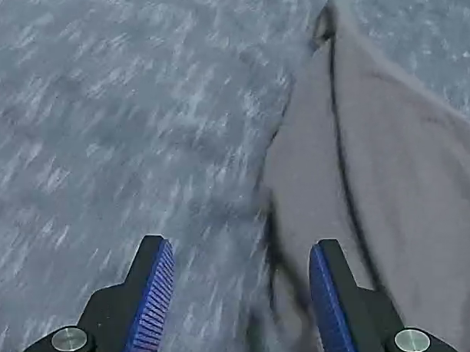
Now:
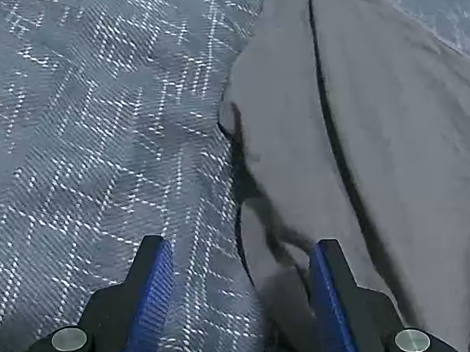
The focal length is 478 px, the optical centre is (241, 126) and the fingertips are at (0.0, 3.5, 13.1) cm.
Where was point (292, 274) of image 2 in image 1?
[311, 325]
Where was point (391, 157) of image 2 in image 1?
[403, 232]
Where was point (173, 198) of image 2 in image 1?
[218, 270]
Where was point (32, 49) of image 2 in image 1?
[95, 145]
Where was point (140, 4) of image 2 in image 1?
[185, 99]
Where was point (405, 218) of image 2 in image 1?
[413, 281]
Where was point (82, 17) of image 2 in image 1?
[136, 114]
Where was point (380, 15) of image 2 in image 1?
[396, 95]
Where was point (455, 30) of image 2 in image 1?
[464, 95]
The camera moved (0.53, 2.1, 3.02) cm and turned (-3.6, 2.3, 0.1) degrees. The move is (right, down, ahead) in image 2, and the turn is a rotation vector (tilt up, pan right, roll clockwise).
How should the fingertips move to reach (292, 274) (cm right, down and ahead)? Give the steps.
Match in image 1: (311, 325)
Lens distortion: too large to triangulate
Depth ~ 14.6 cm
Right of the camera ~ 1.6 cm
Down from the camera ~ 4.7 cm
From the fingertips = (right, down, depth) - fingertips = (1.6, 4.7, 14.6) - (0.0, 3.5, 13.1) = (1.6, 1.2, 1.5) cm
Between the fingers? maybe
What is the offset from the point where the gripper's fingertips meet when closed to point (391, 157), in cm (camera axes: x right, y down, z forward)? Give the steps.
Match in image 1: (403, 232)
Lens distortion: too large to triangulate
Depth ~ 19.1 cm
Right of the camera ~ 6.2 cm
Down from the camera ~ 1.3 cm
From the fingertips = (right, down, depth) - fingertips = (6.2, 1.3, 19.1) - (0.0, 3.5, 13.1) = (6.2, -2.2, 6.0) cm
Between the fingers? no
